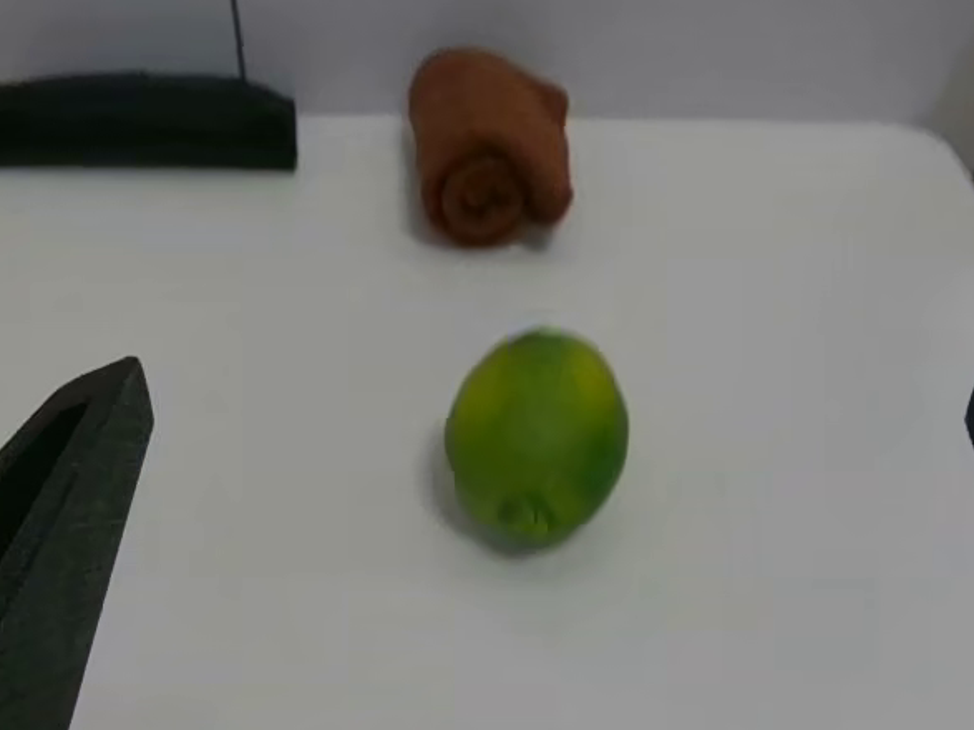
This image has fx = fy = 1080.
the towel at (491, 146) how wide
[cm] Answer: 7.3 centimeters
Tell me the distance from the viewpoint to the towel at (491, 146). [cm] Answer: 48.9 centimeters
